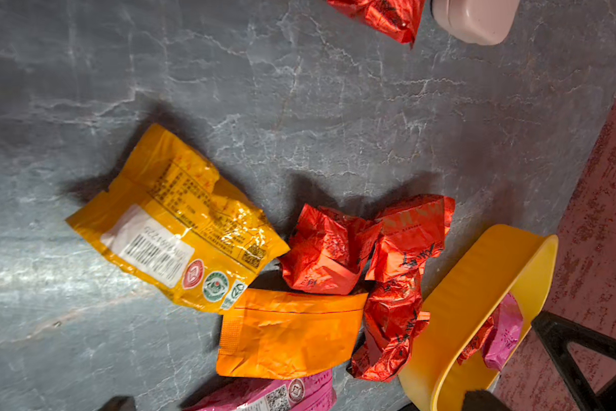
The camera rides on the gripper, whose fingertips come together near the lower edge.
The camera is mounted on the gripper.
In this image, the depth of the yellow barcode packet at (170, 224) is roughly 15 cm.
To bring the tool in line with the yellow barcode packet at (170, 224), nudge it left.
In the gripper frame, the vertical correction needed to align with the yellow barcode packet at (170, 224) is 2 cm up.
